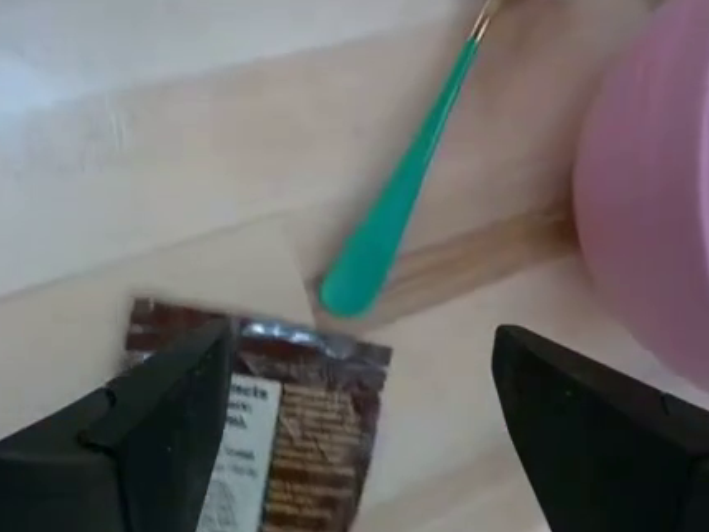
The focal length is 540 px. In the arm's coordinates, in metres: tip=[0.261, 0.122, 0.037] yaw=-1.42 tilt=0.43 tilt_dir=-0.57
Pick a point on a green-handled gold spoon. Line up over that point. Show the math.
Green-handled gold spoon: at (357, 275)
Where the gripper would land: (299, 308)
Offset right in the image ≈ 0.018 m
Offset up in the image ≈ 0.010 m
Image right, in the arm's axes = (cos(yaw), sin(yaw)) = (cos(-1.42), sin(-1.42)) = (0.150, -0.989)
Image up, in the arm's axes = (-sin(yaw), cos(yaw)) = (0.989, 0.150)
Move = offset right × image right + offset up × image up = 0.018 × (0.150, -0.989) + 0.010 × (0.989, 0.150) = (0.013, -0.016) m
New position = tip + move = (0.261, 0.122) + (0.013, -0.016) = (0.274, 0.106) m
Distance to move = √(0.013² + (-0.016)²) = 0.021 m
Lined up to begin with (within 0.02 m)? 0.021 ≥ 0.02, so no
